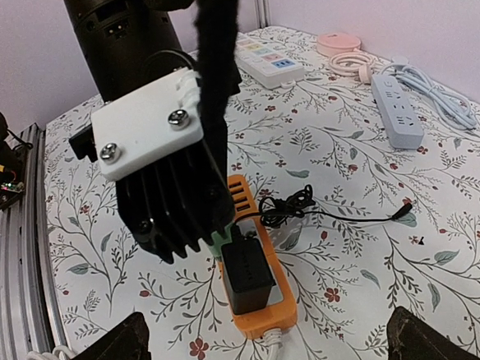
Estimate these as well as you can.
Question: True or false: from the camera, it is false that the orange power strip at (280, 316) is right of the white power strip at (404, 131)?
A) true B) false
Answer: A

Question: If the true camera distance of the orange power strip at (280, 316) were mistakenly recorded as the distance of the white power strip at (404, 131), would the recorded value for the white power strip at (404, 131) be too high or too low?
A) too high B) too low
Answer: B

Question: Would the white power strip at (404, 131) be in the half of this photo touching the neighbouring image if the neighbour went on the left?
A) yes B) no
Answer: B

